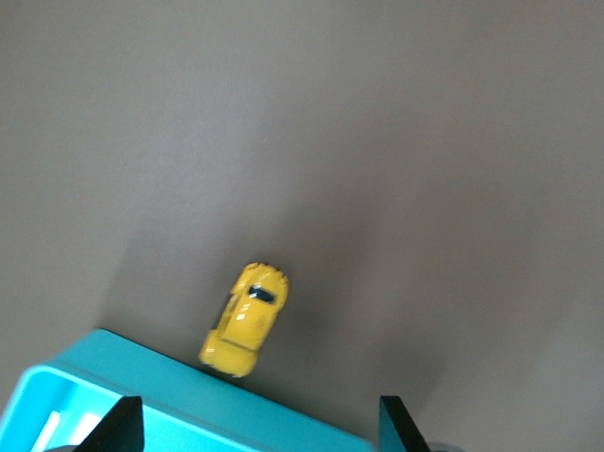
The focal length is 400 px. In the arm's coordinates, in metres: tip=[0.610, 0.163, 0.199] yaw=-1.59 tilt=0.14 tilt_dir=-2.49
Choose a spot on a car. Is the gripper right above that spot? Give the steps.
Car: at (245, 321)
Going straight down, the gripper lands at: (256, 282)
Gap right in the picture ~ -0.010 m
Gap up in the picture ~ -0.029 m
Picture right, in the arm's axes = (cos(yaw), sin(yaw)) = (cos(-1.59), sin(-1.59)) = (-0.019, -1.000)
Picture up, in the arm's axes = (-sin(yaw), cos(yaw)) = (1.000, -0.019)
Move = gap right * picture right + gap up * picture up = -0.010 * (-0.019, -1.000) + (-0.029) * (1.000, -0.019) = (-0.029, 0.011) m
Goal = tip + move = (0.610, 0.163) + (-0.029, 0.011) = (0.581, 0.174) m
Distance to move = sqrt((-0.029)**2 + 0.011**2) = 0.031 m
Lined up (within 0.02 m)? 0.031 >= 0.02, so no
